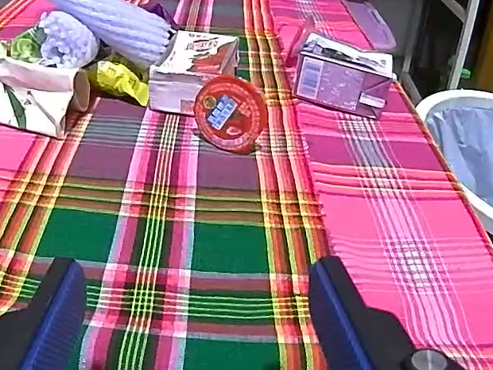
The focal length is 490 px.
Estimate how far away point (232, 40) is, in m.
0.370
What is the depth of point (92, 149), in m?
0.303
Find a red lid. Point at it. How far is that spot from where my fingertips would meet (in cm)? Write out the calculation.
Where the fingertips would meet: pixel (200, 265), depth ~ 13.1 cm
Red lid: pixel (230, 111), depth ~ 30.2 cm
Ahead = object depth - fingertip depth = 30.2 - 13.1 = 17.1 cm
Right of the fingertips ~ 1.8 cm
Down from the fingertips ~ -5.1 cm
Distance = sqrt(ahead**2 + right**2 + down**2) = sqrt(17.1**2 + 1.8**2 + (-5.1)**2) = 17.9 cm
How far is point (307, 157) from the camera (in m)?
0.304
